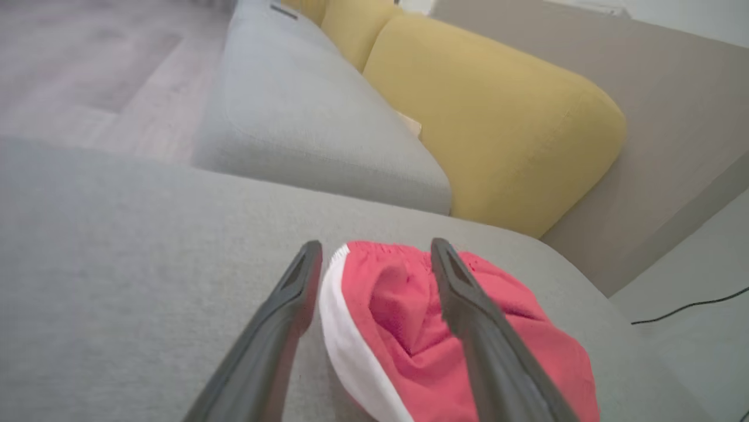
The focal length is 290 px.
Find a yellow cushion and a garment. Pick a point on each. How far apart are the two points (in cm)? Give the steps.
Yellow cushion: at (524, 125), depth ≈ 63.8 cm
Garment: at (367, 334), depth ≈ 13.6 cm
Gap across the image ≈ 43.8 cm
Depth gap = 63.8 − 13.6 = 50.2 cm
Distance = √(gap across the image² + depth gap²) = √(43.8² + 50.2²) = 66.6 cm
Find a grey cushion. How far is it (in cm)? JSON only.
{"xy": [302, 129], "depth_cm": 53.1}
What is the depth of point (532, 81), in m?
0.649
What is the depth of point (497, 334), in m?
0.066
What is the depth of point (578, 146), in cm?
62.3
